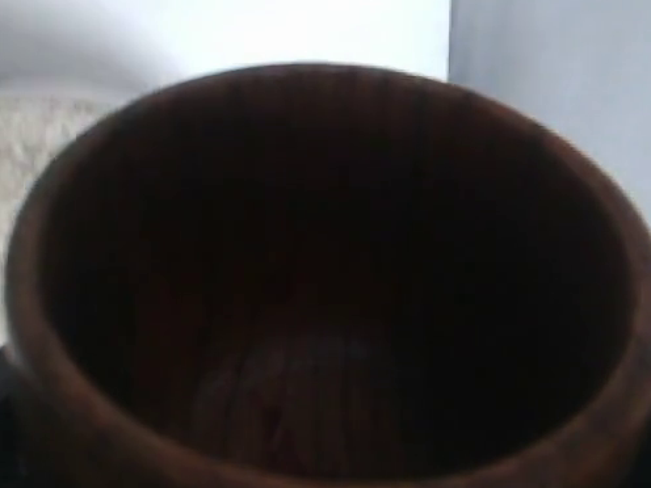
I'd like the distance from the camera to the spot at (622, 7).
Around 0.437 meters.
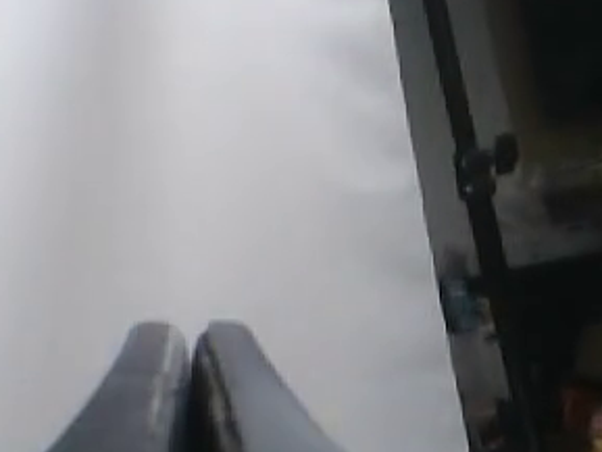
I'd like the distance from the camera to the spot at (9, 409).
Around 0.710 meters.
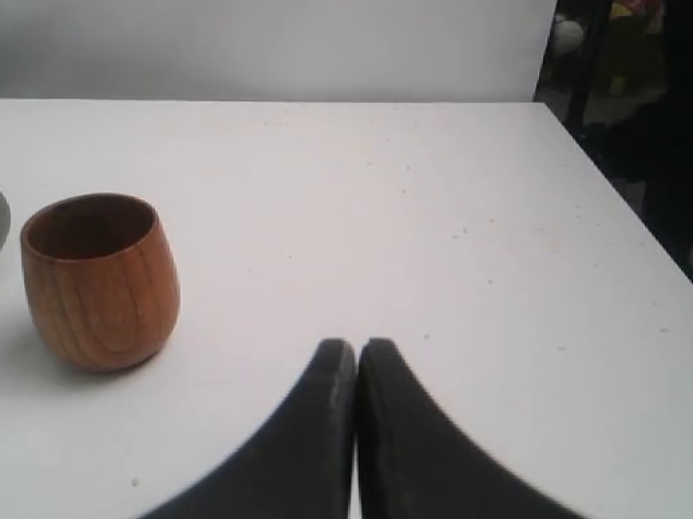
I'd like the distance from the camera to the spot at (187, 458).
Around 0.318 meters.
